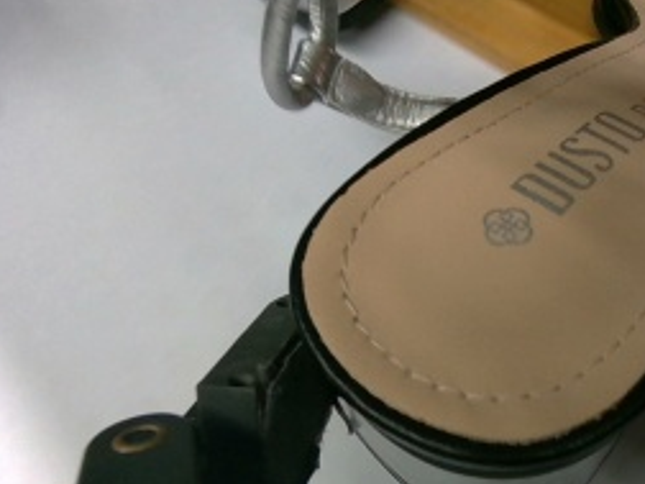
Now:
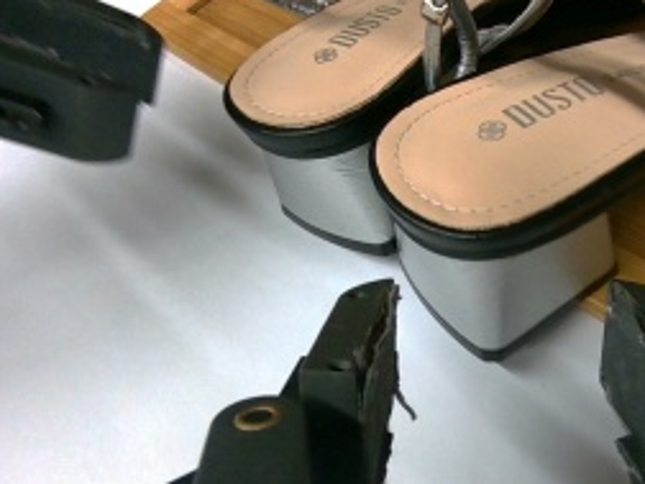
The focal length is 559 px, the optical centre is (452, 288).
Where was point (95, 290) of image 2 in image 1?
[46, 72]
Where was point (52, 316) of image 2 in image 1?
out of view
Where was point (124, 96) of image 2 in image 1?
moved
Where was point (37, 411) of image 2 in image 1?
out of view
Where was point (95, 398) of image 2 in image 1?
[44, 168]
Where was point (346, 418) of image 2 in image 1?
on the gripper
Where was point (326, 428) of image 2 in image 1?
on the gripper
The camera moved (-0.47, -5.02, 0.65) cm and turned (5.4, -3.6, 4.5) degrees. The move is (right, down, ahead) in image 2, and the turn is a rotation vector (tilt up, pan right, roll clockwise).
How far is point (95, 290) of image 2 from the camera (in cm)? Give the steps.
Match in image 1: (46, 72)
Lens distortion: small
Corrected for the turn = (46, 72) rotated by (-5.4, 3.6, -4.5) degrees = (95, 167)
Shift in y = 167 - 290 = -123 px
Pixels from centre = 167 - 288 = -121 px
Depth = (focal length × move down - pixels from centre × move ahead) / shift = (559 × (-5.02) - (-121) × 0.65) / (-123) = (-2806.18 - (-78.65)) / (-123) = -2727.53 / (-123) = 22.2 cm
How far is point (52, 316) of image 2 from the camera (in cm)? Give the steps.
Match in image 1: out of view, so can't triangulate
Depth by eye ≈ 21.4 cm
